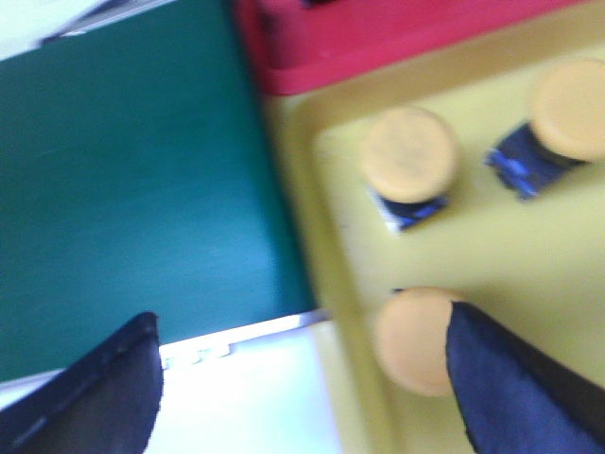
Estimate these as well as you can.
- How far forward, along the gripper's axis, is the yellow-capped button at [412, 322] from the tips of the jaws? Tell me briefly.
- The yellow-capped button at [412, 322]: 4.5 centimeters.
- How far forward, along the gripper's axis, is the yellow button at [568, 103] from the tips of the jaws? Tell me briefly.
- The yellow button at [568, 103]: 7.9 centimeters.
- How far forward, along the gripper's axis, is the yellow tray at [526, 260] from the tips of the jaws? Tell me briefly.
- The yellow tray: 11.8 centimeters.
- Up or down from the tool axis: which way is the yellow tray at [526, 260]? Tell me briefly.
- The gripper should go down.
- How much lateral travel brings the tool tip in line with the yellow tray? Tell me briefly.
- Should be 11.1 centimeters right.
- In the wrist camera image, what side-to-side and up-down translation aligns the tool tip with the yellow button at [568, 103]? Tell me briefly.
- Slide 9.5 centimeters right and 4.9 centimeters up.
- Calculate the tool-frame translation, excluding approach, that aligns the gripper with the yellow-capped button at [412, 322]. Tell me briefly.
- The gripper should go 3.7 centimeters right and 2.3 centimeters down.
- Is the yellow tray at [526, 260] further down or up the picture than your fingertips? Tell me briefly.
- In the picture, the yellow tray at [526, 260] appears further up.
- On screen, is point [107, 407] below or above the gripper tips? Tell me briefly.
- In the photo, point [107, 407] is below the gripper tips.
